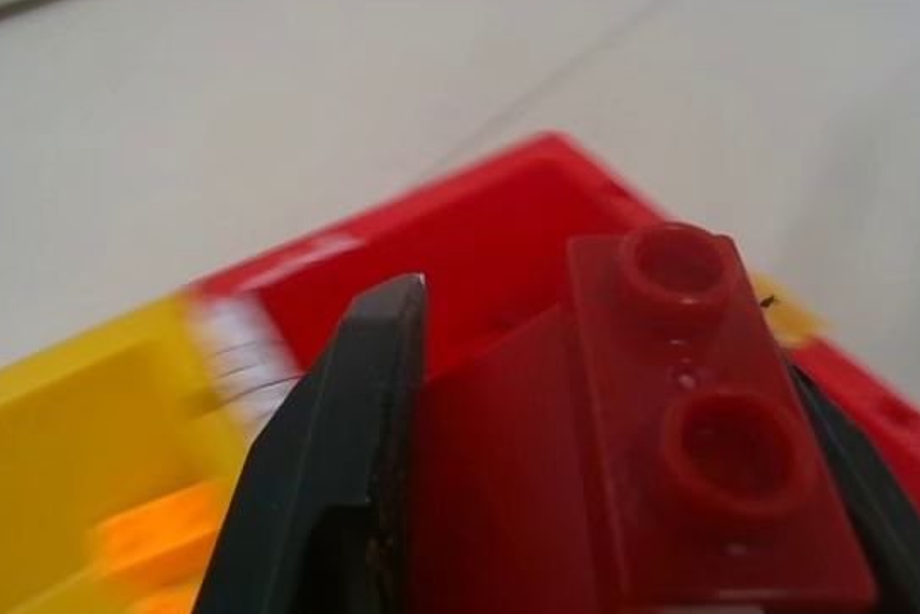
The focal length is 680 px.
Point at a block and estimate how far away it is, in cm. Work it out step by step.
Position in the image: (155, 545)
Endpoints: (145, 503), (175, 583)
Apparent span = sqrt((175 - 145)^2 + (583 - 503)^2) = 85 px
True span ≈ 2.0 cm
Distance from the camera = focal length * true span / apparent span = 680 * 2.0 / 85 = 16.0 cm
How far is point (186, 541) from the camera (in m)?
0.15
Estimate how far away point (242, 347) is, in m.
0.15
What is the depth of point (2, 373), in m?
0.14
